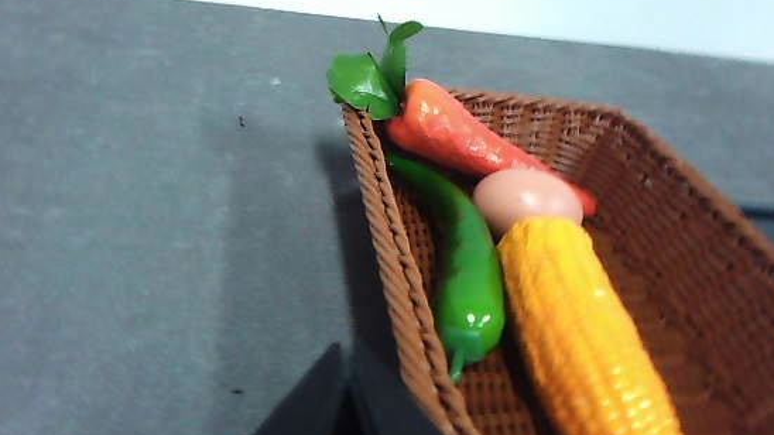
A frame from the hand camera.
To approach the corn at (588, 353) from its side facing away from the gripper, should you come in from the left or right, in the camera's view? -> Right.
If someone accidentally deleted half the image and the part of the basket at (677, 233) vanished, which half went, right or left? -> Right.
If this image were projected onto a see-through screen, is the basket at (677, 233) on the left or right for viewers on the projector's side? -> Right.
